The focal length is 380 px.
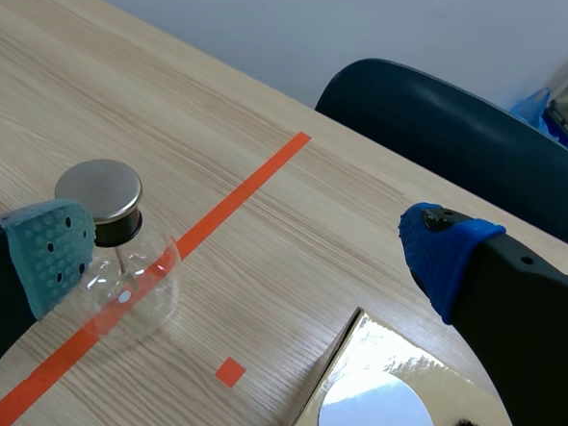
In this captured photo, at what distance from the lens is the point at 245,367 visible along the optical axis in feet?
1.065

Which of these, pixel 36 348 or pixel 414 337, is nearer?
pixel 36 348

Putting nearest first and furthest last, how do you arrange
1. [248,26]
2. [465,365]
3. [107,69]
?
[465,365]
[107,69]
[248,26]

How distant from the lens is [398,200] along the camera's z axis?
1.616 feet

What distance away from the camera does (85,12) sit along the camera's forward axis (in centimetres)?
67.7

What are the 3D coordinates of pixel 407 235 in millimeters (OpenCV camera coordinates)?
(36, 6, 111)

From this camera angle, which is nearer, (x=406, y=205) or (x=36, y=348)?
(x=36, y=348)

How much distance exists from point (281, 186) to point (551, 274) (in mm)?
409

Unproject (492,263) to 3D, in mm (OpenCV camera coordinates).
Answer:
(45, 11, 80)

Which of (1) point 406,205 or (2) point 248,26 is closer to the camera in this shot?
(1) point 406,205

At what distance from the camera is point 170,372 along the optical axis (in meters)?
0.311

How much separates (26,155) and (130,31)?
34.2 cm

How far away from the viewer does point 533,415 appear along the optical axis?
71 mm

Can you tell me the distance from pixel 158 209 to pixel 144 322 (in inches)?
5.84

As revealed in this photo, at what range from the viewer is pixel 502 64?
4.517 feet

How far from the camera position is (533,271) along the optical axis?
7.1 centimetres

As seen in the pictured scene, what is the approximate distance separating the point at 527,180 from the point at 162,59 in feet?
1.927

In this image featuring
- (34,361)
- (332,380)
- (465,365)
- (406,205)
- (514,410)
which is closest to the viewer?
(514,410)

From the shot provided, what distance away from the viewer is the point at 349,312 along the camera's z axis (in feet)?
1.233

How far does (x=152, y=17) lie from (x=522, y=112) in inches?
57.98

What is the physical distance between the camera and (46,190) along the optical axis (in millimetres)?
405

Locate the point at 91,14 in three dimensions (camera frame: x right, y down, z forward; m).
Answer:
(-0.351, -0.363, 0.675)

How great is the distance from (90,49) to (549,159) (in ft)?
2.329
